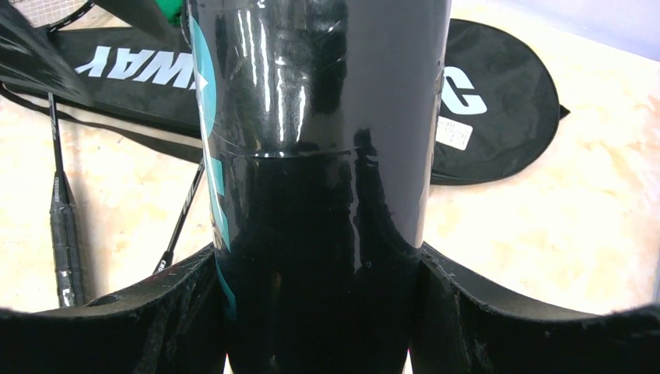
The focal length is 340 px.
Q1. Which side of the thin black racket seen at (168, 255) do I put my fingers on to slide it closer to the gripper, left or right, in the camera view?
A1. left

Q2. Measuring how far the tube is from the thin black racket, with the tape's end hooked on the tube, which way does the tape run across the photo: left or right?
A2. left

Q3. Someone ordered these by distance from the lens, farthest first: the tube, then the thin black racket. Is that correct or wrong?
A3. wrong

Q4. To touch the tube, would the camera have to travel farther than the thin black racket is from it?
A4. no

